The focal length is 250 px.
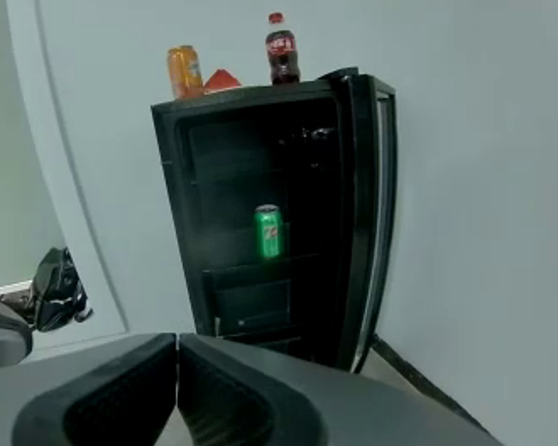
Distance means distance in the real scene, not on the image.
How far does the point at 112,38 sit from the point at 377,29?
83.7 cm

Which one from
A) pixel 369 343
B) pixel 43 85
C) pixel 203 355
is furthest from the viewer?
pixel 369 343

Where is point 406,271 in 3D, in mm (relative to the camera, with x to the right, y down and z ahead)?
(464, 170, 946)

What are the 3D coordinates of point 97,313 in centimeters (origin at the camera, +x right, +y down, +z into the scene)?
(-64.9, 35.9, 76.0)

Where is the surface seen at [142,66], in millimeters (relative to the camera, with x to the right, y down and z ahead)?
(-361, -462, 588)

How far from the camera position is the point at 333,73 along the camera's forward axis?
0.464 metres

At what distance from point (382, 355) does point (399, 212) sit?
25.28 inches

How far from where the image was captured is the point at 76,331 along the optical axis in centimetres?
74.1

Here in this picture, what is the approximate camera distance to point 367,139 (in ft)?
1.569

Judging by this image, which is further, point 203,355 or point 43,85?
point 43,85

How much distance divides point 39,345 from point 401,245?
145.2 cm

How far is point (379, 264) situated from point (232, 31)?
2.908ft

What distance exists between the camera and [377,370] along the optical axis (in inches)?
42.55

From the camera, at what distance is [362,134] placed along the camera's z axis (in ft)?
1.574

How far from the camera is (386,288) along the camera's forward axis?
3.447 feet

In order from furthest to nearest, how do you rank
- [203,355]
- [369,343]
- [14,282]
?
1. [369,343]
2. [14,282]
3. [203,355]

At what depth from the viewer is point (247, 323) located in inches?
38.00

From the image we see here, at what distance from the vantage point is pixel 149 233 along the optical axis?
2.498 ft

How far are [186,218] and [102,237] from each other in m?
0.468

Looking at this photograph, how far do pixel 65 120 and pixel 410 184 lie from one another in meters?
1.104

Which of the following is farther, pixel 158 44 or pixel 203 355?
pixel 158 44

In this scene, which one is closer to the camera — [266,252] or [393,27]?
[266,252]

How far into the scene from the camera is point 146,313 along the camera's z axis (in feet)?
2.831
